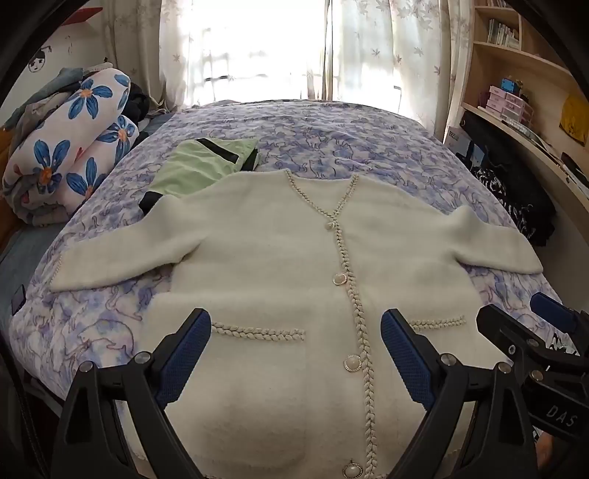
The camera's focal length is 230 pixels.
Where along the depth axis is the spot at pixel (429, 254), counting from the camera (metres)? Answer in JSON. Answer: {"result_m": 0.38}
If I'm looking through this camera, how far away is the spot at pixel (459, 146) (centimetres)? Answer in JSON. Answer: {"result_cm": 103}
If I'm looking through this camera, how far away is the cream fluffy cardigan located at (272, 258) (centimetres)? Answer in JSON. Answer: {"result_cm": 37}
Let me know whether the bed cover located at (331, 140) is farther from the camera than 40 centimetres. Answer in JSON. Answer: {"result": true}
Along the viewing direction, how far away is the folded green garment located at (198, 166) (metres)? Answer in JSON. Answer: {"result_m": 0.55}
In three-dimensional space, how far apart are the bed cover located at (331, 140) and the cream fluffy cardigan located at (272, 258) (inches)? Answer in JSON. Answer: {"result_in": 22}
